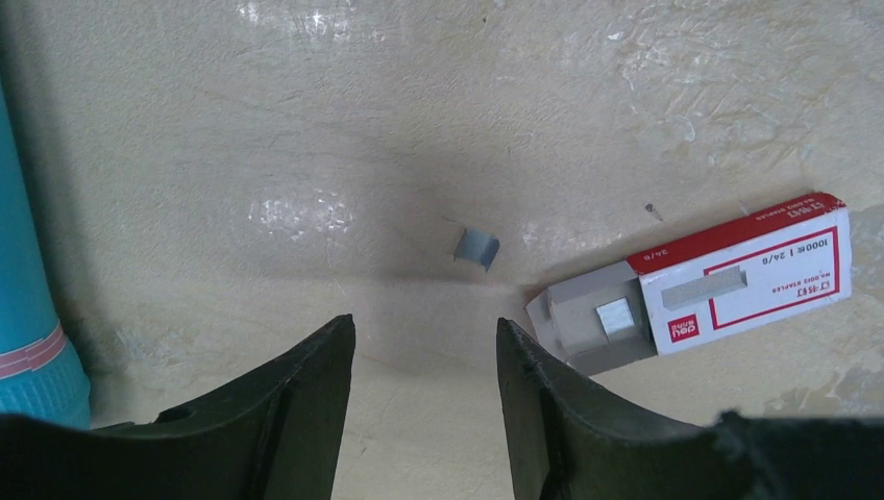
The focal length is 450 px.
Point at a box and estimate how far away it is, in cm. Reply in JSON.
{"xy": [759, 270], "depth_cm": 14.9}
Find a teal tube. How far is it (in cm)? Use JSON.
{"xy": [44, 382], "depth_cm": 15.3}
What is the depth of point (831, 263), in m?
0.15
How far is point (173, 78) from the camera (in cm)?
13.7
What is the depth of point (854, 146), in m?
0.15
